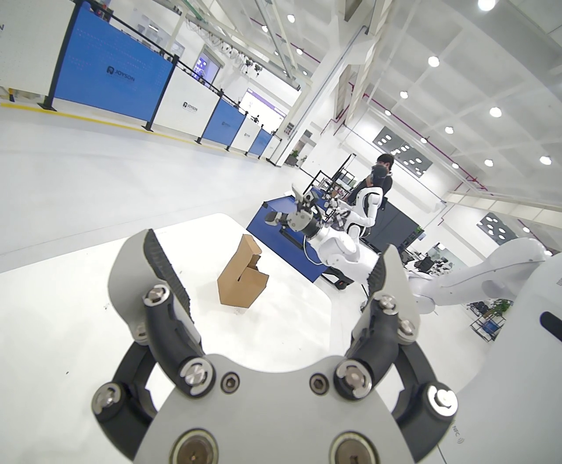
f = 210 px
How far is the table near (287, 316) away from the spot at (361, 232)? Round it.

roughly 2.2 m

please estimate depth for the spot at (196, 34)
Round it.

Roughly 4.2 m from the viewpoint.

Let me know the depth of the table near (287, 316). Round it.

Around 0.6 m.

